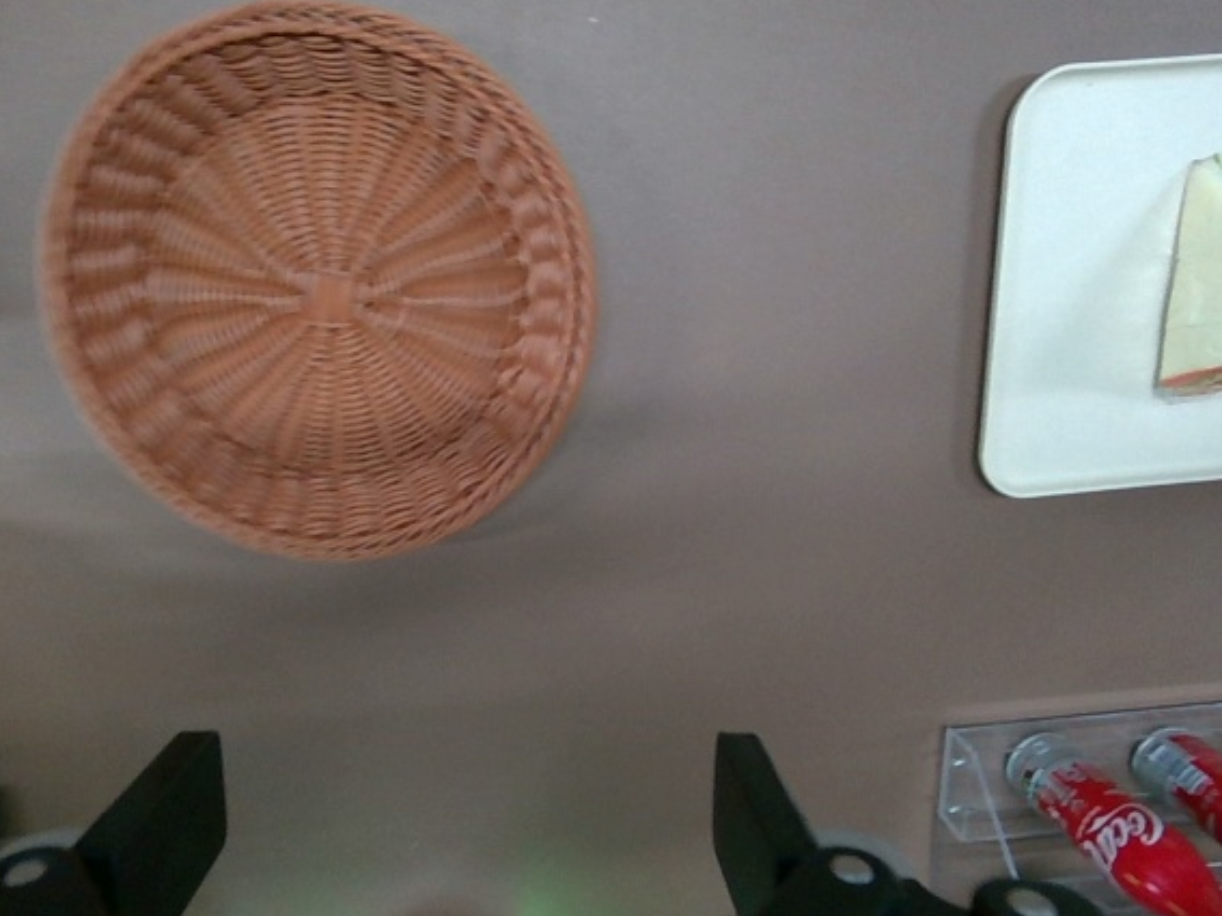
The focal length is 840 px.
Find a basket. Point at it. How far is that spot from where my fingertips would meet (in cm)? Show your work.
Where the fingertips would meet: at (476, 746), depth ≈ 16.3 cm
Basket: at (320, 261), depth ≈ 48.3 cm
Ahead = object depth − fingertip depth = 48.3 − 16.3 = 32.0 cm
Right of the fingertips ≈ -11.4 cm
Down from the fingertips ≈ -17.8 cm
Distance = √(ahead² + right² + down²) = √(32.0² + (-11.4)² + (-17.8)²) = 38.4 cm
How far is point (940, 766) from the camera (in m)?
0.626
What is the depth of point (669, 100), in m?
0.478
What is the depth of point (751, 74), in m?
0.477
